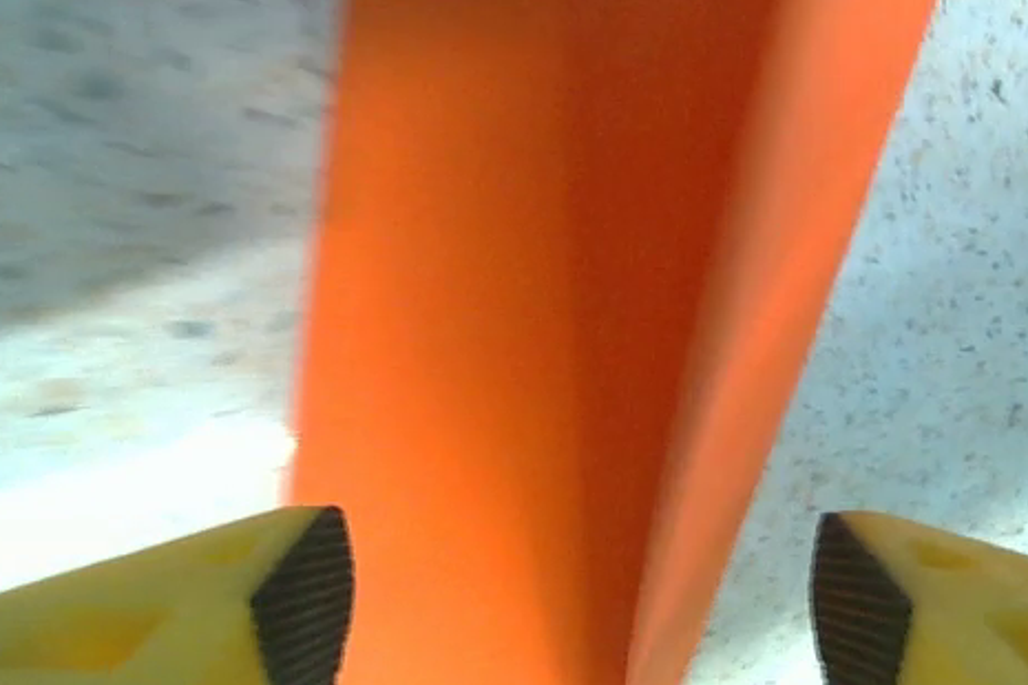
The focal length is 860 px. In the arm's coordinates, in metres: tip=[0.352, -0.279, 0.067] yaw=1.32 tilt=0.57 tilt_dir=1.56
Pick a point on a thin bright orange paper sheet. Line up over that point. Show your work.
Thin bright orange paper sheet: pixel (640, 9)
Where the gripper would land: (401, 353)
Gap right in the picture ≈ 0.043 m
Gap up in the picture ≈ 0.051 m
Picture right, in the arm's axes = (cos(yaw), sin(yaw)) = (cos(1.32), sin(1.32)) = (0.248, 0.969)
Picture up, in the arm's axes = (-sin(yaw), cos(yaw)) = (-0.969, 0.248)
Move = gap right · picture right + gap up · picture up = 0.043 · (0.248, 0.969) + 0.051 · (-0.969, 0.248) = (-0.039, 0.054) m
Goal = tip + move = (0.352, -0.279) + (-0.039, 0.054) = (0.313, -0.225) m
Distance to move = √((-0.039)² + 0.054²) = 0.067 m
Lined up before the move (within 0.02 m)? 0.067 ≥ 0.02, so no
